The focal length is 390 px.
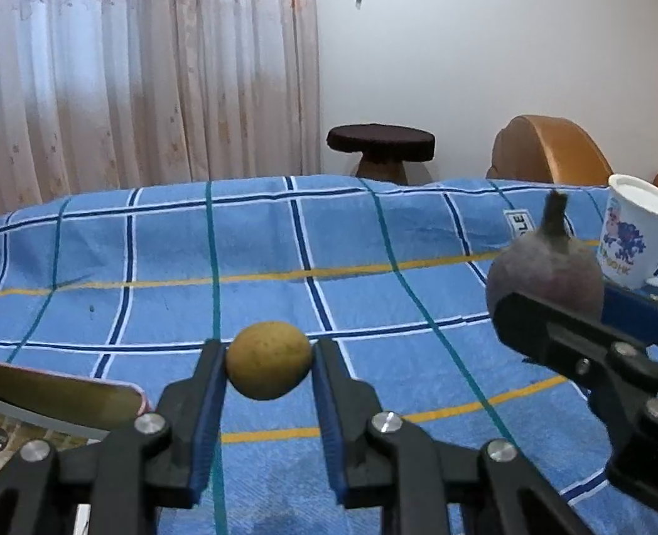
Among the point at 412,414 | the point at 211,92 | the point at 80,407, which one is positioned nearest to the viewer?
the point at 80,407

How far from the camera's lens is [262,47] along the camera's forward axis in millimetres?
1726

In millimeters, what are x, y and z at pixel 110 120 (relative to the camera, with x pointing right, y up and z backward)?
(-673, 465, -996)

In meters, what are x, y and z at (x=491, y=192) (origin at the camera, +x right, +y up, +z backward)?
(0.178, 0.078, -0.383)

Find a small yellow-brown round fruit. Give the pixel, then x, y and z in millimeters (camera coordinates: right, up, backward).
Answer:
(269, 360), at (-16, -26, -106)

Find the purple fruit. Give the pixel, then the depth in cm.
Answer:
(547, 274), 11.2 cm

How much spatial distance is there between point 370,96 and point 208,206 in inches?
89.78

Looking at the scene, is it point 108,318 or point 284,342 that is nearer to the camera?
point 284,342

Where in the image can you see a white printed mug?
(638,233)

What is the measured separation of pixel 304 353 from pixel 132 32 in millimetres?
1330

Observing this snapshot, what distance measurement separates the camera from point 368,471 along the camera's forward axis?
0.07 m

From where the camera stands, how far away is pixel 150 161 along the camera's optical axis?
1.21 m

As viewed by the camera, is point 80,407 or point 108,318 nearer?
point 80,407

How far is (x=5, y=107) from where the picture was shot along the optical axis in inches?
24.71

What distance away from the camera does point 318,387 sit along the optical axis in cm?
10.3

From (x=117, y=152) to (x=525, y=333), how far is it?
125.6 centimetres

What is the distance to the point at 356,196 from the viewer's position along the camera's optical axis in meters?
0.35

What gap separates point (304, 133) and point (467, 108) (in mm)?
1070

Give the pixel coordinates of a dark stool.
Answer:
(380, 148)

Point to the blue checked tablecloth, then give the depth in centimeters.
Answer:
[255,258], 32.4 centimeters

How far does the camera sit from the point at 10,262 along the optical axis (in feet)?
0.94

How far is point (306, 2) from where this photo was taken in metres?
1.94
